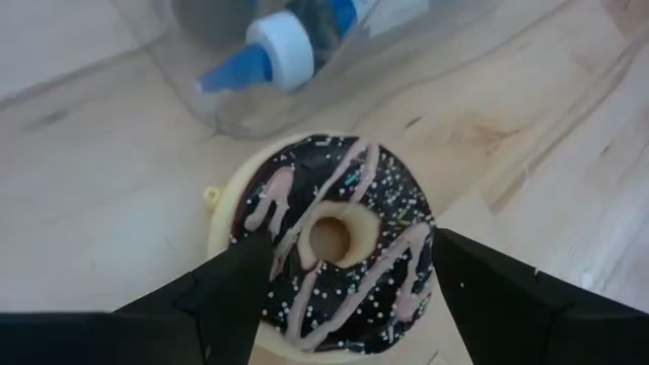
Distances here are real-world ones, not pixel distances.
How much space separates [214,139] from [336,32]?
6.3 centimetres

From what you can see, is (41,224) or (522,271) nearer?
(522,271)

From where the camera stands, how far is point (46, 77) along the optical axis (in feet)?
0.39

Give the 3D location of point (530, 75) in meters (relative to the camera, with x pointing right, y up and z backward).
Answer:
(0.133, 0.072, -0.212)

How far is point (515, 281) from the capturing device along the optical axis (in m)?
0.07

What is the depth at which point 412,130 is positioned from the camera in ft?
0.55

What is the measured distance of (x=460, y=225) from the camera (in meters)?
0.17

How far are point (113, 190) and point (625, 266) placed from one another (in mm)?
279

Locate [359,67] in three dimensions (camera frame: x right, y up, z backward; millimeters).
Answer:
(17, 60, -166)

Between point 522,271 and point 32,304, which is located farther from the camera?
point 32,304

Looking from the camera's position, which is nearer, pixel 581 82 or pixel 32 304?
pixel 32 304

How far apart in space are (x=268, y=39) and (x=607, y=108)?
25.3cm

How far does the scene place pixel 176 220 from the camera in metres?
0.12

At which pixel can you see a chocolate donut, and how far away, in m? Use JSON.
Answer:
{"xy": [335, 238], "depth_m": 0.116}

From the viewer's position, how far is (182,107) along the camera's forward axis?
0.432ft

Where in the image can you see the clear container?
[234,112]

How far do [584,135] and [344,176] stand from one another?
0.646 ft

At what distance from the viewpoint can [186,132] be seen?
0.13 meters

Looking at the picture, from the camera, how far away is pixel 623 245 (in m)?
0.20
